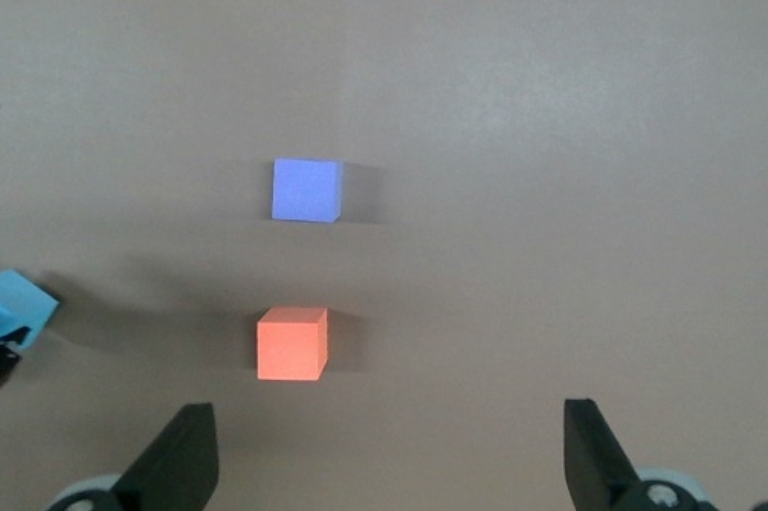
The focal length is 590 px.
<question>The gripper tips — how far from the blue block near (x=306, y=185)?</question>
<answer>approx. 43.4 cm</answer>
